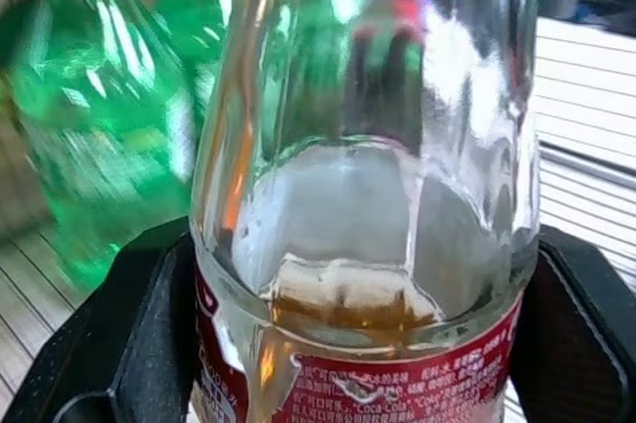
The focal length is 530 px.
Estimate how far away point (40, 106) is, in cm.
18.1
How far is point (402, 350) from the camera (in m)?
0.06
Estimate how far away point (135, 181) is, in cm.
19.9
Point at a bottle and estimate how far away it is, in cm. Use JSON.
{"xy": [99, 89], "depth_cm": 18.1}
